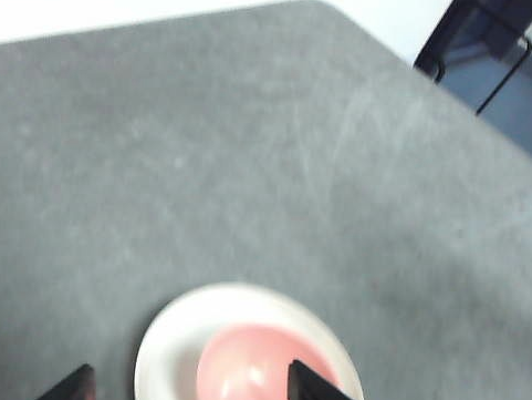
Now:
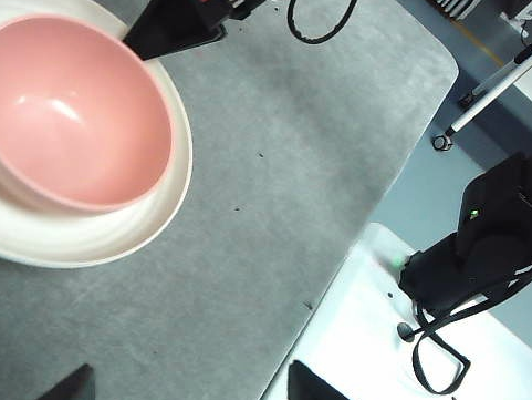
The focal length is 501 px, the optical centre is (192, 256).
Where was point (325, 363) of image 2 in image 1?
out of view
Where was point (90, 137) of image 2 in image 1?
[263, 381]
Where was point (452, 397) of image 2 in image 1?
out of view
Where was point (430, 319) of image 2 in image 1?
out of view
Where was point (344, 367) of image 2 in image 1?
out of view
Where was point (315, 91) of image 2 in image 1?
[500, 325]
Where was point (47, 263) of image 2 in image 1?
out of view
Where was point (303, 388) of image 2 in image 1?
on the gripper
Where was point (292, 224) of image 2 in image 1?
out of view
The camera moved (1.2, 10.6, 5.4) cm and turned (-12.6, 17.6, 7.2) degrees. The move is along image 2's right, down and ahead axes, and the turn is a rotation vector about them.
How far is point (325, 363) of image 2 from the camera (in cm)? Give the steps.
Same point in image 1: out of view, so can't triangulate
Depth by eye ≈ 41.3 cm
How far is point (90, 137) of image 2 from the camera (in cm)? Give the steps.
Same point in image 1: (263, 381)
Lens distortion: small
Without the rotation = (263, 381) rotated by (12.6, -17.6, -7.2) degrees = (116, 268)
Disparity in y = 268 - 137 = 131 px
Pixels from centre = 268 - 256 = 12 px
Depth = (focal length * move down - pixels from centre * move ahead) / disparity = (501 * 10.6 - 12 * 5.4) / 131 = (5310.6 - 64.8) / 131 = 5245.8 / 131 = 40.0 cm
